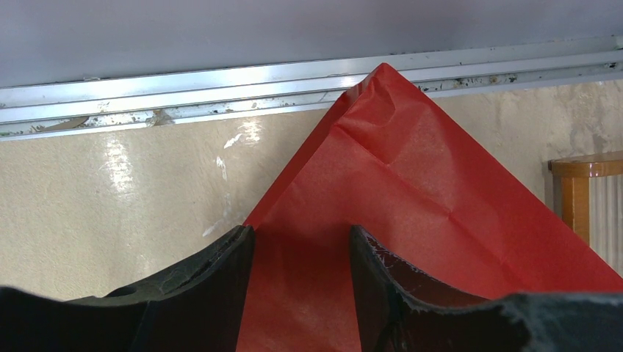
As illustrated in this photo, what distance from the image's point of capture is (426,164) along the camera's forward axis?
0.18 m

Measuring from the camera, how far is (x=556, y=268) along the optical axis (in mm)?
183

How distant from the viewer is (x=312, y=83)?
252 mm

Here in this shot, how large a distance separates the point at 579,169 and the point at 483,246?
0.12 meters

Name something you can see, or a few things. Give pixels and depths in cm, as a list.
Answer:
- aluminium rail (184, 91): 23.8 cm

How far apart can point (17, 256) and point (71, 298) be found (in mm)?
44

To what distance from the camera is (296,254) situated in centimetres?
16.4

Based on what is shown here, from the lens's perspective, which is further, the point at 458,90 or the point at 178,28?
the point at 458,90

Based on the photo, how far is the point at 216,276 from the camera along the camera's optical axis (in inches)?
3.59

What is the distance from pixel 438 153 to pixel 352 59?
12.4 cm

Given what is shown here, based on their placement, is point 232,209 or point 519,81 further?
point 519,81

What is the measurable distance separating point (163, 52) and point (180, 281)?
0.654ft

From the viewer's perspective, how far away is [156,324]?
0.06 m

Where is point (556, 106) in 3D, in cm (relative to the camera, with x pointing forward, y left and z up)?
(25.9, -19.9, 6.0)

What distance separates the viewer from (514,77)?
0.920ft

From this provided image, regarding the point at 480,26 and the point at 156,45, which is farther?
the point at 480,26

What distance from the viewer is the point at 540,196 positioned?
26.4 cm

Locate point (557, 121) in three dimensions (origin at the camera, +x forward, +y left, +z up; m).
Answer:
(0.261, -0.201, 0.048)
